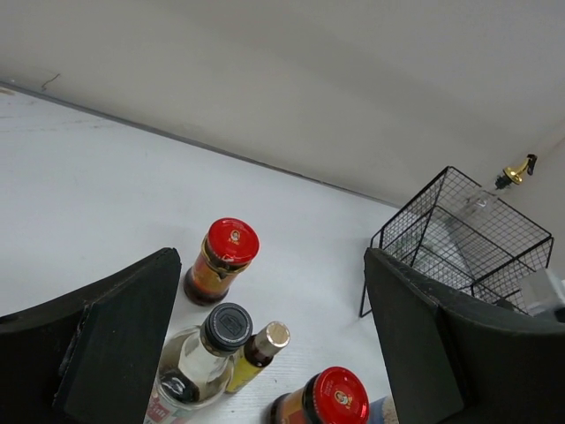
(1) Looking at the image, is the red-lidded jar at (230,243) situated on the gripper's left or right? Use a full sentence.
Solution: With the gripper as reference, the red-lidded jar at (230,243) sits to the left.
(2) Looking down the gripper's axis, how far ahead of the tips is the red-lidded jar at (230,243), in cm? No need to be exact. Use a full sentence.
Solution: Only counting the approach direction, the red-lidded jar at (230,243) is forward of the fingertip plane by 16 centimeters.
